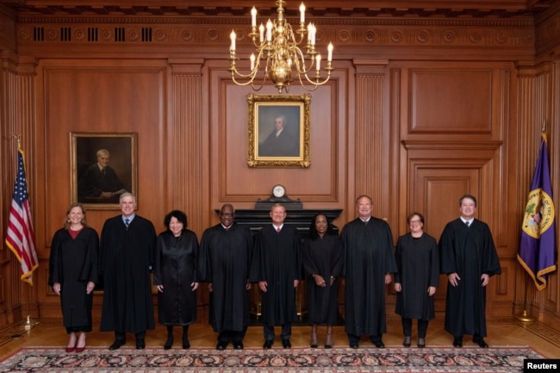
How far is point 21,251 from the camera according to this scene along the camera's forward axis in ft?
24.3

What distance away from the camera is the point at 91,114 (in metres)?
7.96

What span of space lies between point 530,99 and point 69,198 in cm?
732

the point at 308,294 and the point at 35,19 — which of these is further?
the point at 35,19

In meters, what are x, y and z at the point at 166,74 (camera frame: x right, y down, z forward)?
(-1.76, -1.74, 8.00)

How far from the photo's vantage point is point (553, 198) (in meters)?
7.46

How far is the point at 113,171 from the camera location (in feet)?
26.1

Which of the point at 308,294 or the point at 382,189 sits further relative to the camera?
the point at 382,189

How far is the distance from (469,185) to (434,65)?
196 cm

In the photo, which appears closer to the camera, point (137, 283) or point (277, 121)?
point (137, 283)

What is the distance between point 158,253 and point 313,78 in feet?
11.6

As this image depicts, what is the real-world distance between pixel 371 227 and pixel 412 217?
1.74 ft

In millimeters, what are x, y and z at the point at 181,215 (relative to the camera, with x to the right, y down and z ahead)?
(-1245, 370, 6512)

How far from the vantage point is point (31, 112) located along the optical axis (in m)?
7.93

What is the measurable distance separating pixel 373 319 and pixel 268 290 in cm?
138

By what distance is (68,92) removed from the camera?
796 centimetres

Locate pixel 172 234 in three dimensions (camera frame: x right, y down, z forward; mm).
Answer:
(-1369, 616, 6582)

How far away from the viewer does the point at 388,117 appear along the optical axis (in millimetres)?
8055

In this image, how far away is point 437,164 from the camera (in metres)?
8.05

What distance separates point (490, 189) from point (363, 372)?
3.91m

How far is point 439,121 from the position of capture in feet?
26.4
